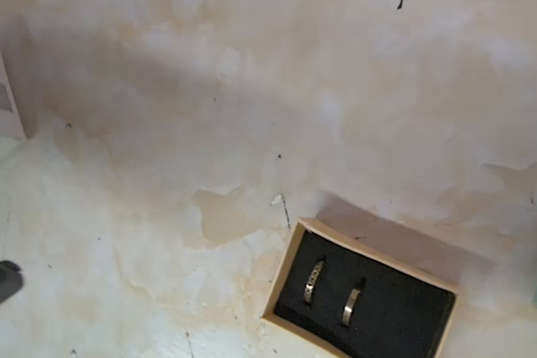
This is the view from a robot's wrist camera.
<question>To grasp the box located at 389,341, what opening width is needed, in m? Tell me briefly.</question>
<answer>The box located at 389,341: about 0.049 metres.</answer>
<question>How long is the box located at 389,341, measured along its longest visible side, in m? Tell me briefly.</question>
<answer>Around 0.079 metres, longest side.</answer>
